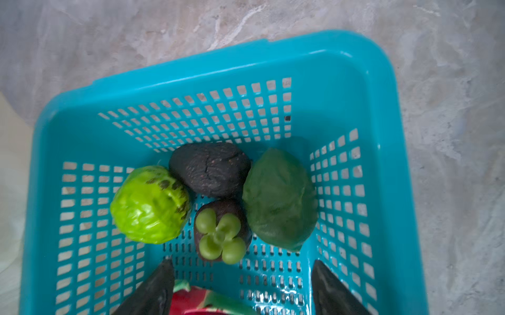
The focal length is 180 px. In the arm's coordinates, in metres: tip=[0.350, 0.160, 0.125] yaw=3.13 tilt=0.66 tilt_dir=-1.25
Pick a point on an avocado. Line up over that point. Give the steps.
Avocado: at (210, 169)
Going straight down, the gripper lands at: (262, 240)
Gap right in the picture ≈ -0.054 m
Gap up in the picture ≈ 0.055 m
Picture right, in the arm's axes = (cos(yaw), sin(yaw)) = (cos(3.13), sin(3.13)) = (-1.000, 0.012)
Picture up, in the arm's axes = (-sin(yaw), cos(yaw)) = (-0.012, -1.000)
Move = gap right × picture right + gap up × picture up = -0.054 × (-1.000, 0.012) + 0.055 × (-0.012, -1.000) = (0.053, -0.056) m
New position = tip + move = (0.350, 0.160) + (0.053, -0.056) = (0.403, 0.104) m
Length of the move = √(0.053² + (-0.056)²) = 0.077 m
Lined up to begin with (within 0.02 m)? 0.077 ≥ 0.02, so no
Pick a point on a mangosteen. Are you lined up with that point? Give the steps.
Mangosteen: at (222, 232)
Going straight down, the gripper lands at: (262, 240)
Gap right in the picture ≈ -0.036 m
Gap up in the picture ≈ 0.004 m
Picture right, in the arm's axes = (cos(yaw), sin(yaw)) = (cos(3.13), sin(3.13)) = (-1.000, 0.012)
Picture up, in the arm's axes = (-sin(yaw), cos(yaw)) = (-0.012, -1.000)
Move = gap right × picture right + gap up × picture up = -0.036 × (-1.000, 0.012) + 0.004 × (-0.012, -1.000) = (0.036, -0.004) m
New position = tip + move = (0.350, 0.160) + (0.036, -0.004) = (0.386, 0.156) m
Length of the move = √(0.036² + (-0.004)²) = 0.036 m
Lined up (within 0.02 m)? 0.036 ≥ 0.02, so no
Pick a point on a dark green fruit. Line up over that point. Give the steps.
Dark green fruit: at (280, 199)
Going straight down, the gripper lands at: (262, 240)
Gap right in the picture ≈ 0.015 m
Gap up in the picture ≈ 0.030 m
Picture right, in the arm's axes = (cos(yaw), sin(yaw)) = (cos(3.13), sin(3.13)) = (-1.000, 0.012)
Picture up, in the arm's axes = (-sin(yaw), cos(yaw)) = (-0.012, -1.000)
Move = gap right × picture right + gap up × picture up = 0.015 × (-1.000, 0.012) + 0.030 × (-0.012, -1.000) = (-0.015, -0.030) m
New position = tip + move = (0.350, 0.160) + (-0.015, -0.030) = (0.335, 0.130) m
Length of the move = √((-0.015)² + (-0.030)²) = 0.034 m
Lined up to begin with (within 0.02 m)? 0.034 ≥ 0.02, so no
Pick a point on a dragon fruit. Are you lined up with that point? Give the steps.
Dragon fruit: at (201, 300)
Going straight down, the gripper lands at: (262, 240)
Gap right in the picture ≈ -0.055 m
Gap up in the picture ≈ -0.052 m
Picture right, in the arm's axes = (cos(yaw), sin(yaw)) = (cos(3.13), sin(3.13)) = (-1.000, 0.012)
Picture up, in the arm's axes = (-sin(yaw), cos(yaw)) = (-0.012, -1.000)
Move = gap right × picture right + gap up × picture up = -0.055 × (-1.000, 0.012) + (-0.052) × (-0.012, -1.000) = (0.056, 0.051) m
New position = tip + move = (0.350, 0.160) + (0.056, 0.051) = (0.406, 0.211) m
Length of the move = √(0.056² + 0.051²) = 0.076 m
Lined up (within 0.02 m)? 0.076 ≥ 0.02, so no
